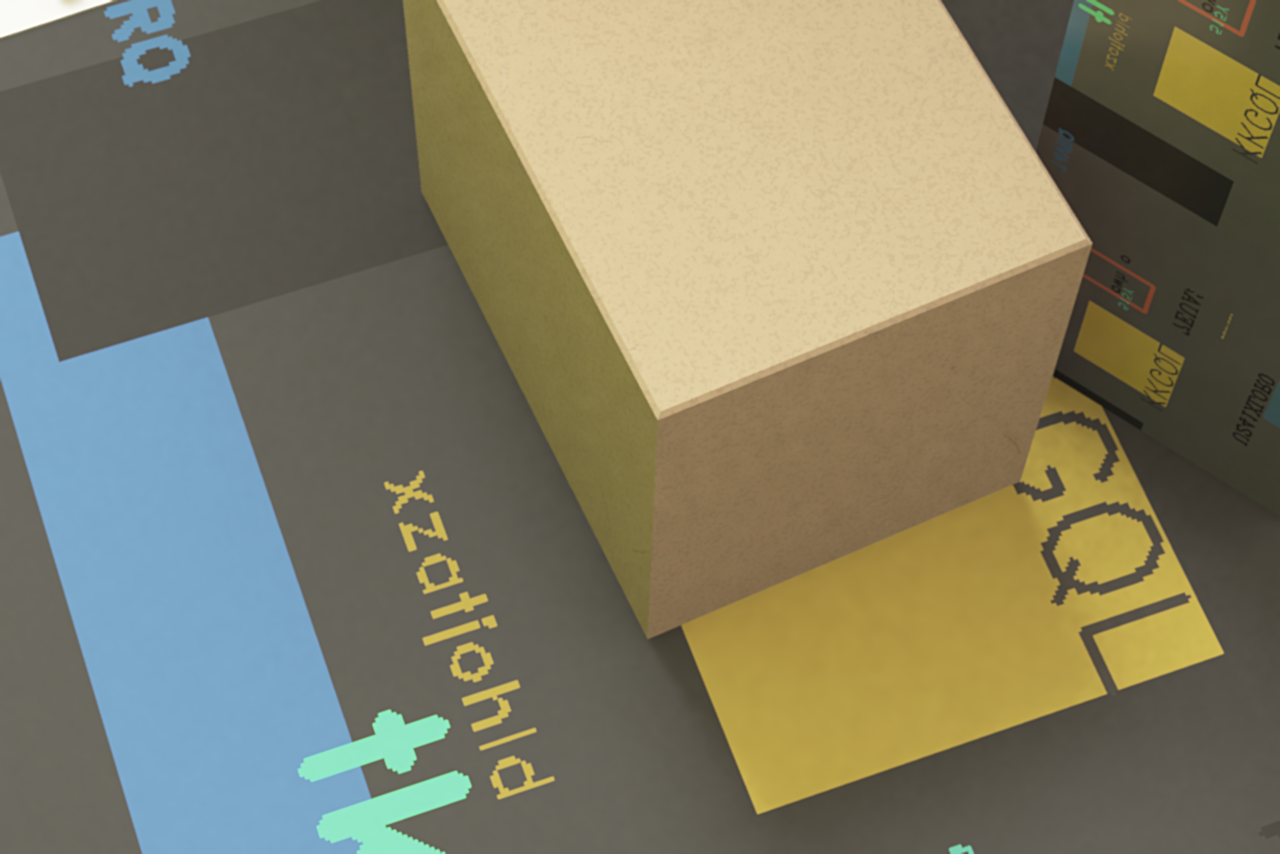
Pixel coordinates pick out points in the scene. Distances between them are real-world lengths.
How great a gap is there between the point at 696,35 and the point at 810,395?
6.2cm

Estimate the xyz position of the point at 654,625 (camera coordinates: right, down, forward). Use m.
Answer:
(0.002, 0.034, 0.492)

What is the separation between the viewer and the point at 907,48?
17.84 inches

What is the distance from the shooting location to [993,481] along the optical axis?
505 millimetres

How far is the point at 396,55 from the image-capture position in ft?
1.812

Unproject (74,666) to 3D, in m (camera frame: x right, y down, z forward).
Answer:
(-0.098, 0.041, 0.493)

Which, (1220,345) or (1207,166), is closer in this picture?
(1207,166)

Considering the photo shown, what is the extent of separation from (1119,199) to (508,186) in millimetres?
100

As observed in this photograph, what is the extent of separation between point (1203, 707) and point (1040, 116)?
12.4 cm

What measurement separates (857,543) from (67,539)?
0.140 meters

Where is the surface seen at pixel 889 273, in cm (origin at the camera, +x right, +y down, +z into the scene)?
(3.8, -2.3, 43.4)

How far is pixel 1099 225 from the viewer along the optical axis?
18.66 inches

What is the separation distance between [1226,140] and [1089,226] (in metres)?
0.045

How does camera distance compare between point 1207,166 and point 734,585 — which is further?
point 734,585

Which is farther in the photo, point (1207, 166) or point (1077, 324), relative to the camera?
point (1077, 324)

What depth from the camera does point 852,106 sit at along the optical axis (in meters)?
0.448

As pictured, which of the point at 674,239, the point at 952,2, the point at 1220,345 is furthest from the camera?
the point at 952,2

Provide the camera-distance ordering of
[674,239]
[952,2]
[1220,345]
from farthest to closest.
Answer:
1. [952,2]
2. [1220,345]
3. [674,239]

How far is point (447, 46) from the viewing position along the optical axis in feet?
1.519

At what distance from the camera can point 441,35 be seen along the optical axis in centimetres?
46.4

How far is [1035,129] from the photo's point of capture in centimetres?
54.7

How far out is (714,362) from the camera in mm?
426

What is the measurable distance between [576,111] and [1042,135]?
0.078m
